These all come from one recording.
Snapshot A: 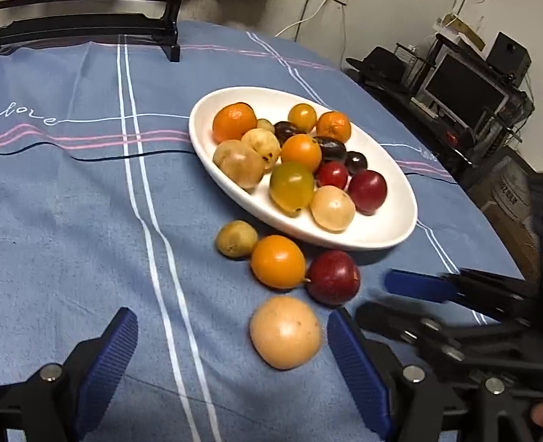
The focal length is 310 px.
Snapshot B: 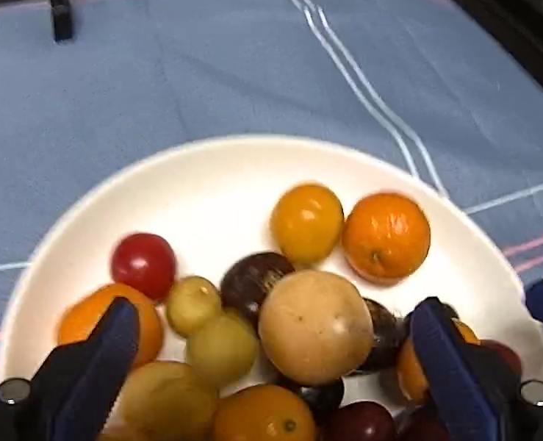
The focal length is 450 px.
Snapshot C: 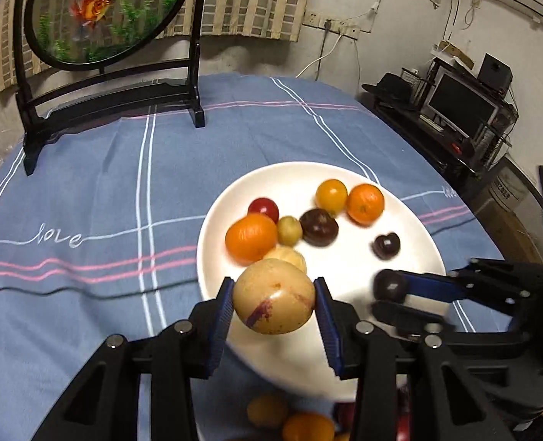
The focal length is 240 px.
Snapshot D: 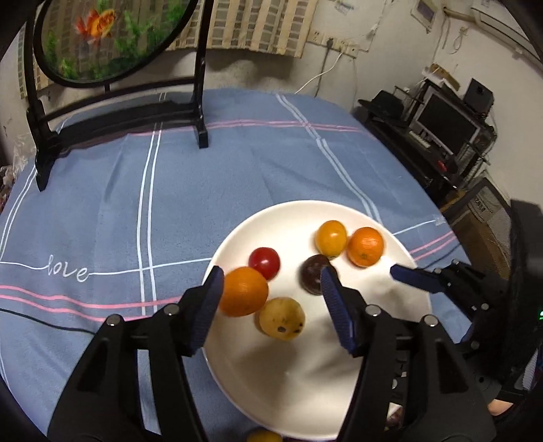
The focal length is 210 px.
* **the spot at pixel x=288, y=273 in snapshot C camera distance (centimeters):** 10.3
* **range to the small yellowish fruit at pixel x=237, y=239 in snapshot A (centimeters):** 20.9
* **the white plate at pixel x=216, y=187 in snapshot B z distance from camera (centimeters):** 23.5
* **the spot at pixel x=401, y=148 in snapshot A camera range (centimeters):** 47.1
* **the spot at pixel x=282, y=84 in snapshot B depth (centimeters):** 31.8
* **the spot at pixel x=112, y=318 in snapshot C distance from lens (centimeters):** 15.3
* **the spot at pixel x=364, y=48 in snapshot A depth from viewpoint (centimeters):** 135.4
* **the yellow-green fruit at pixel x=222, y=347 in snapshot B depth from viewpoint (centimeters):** 17.7
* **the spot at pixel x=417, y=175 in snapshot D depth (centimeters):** 81.3
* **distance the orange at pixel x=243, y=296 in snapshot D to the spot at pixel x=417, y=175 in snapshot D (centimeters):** 101.6
